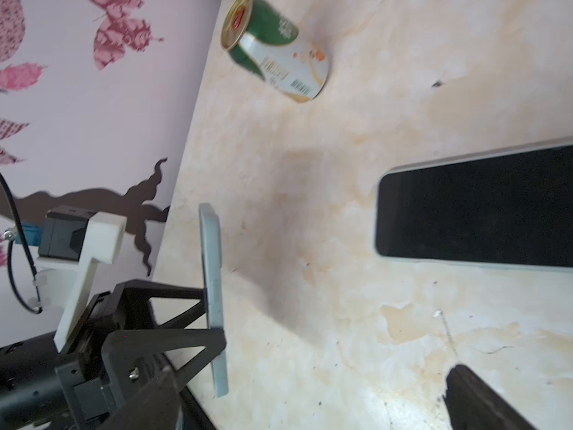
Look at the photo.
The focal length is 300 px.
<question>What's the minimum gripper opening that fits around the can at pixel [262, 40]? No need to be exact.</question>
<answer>Approximately 6 centimetres.</answer>
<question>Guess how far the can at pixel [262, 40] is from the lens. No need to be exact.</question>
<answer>About 30 centimetres.</answer>
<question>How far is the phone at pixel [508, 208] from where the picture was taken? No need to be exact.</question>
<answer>The camera is 20 centimetres from the phone at pixel [508, 208].</answer>
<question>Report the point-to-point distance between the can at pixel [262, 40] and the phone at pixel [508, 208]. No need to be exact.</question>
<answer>26 centimetres</answer>
